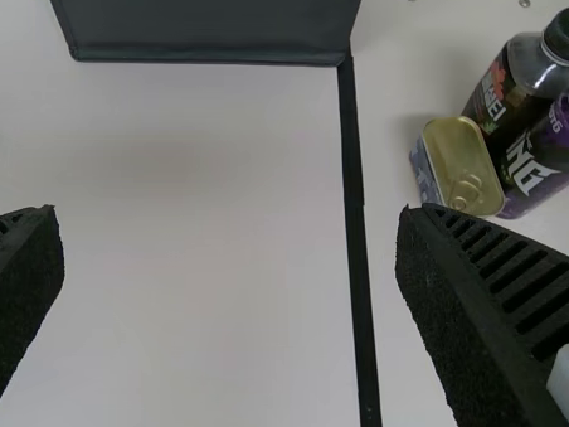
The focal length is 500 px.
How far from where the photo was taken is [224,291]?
43.4cm

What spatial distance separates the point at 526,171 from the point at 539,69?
3.23 inches

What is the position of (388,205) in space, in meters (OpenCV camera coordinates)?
(0.099, -0.008, 0.478)

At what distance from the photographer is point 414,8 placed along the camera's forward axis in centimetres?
57.7

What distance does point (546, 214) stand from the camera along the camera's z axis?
491 mm

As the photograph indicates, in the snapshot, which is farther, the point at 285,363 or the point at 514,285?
the point at 285,363

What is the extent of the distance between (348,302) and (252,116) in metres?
0.21

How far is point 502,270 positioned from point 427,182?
1.262 ft

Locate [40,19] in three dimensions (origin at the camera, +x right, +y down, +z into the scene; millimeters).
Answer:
(-271, -216, 526)

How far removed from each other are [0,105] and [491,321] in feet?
1.74

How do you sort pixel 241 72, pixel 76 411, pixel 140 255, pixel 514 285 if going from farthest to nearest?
1. pixel 241 72
2. pixel 140 255
3. pixel 76 411
4. pixel 514 285

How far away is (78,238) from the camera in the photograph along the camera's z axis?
1.443 ft

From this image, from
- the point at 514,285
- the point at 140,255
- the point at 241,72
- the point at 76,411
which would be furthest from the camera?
the point at 241,72

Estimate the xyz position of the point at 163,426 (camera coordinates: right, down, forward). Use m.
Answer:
(-0.095, 0.166, 0.390)

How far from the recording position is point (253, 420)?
0.40 metres

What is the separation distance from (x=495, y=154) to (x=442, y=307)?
413mm

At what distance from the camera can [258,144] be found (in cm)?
49.1

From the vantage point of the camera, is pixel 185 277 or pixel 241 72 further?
pixel 241 72

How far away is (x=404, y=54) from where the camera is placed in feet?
1.80

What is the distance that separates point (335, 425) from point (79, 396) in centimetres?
20.4

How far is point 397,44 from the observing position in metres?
0.55

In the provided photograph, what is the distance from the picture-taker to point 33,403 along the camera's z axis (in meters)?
0.39

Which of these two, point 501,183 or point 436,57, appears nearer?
point 501,183
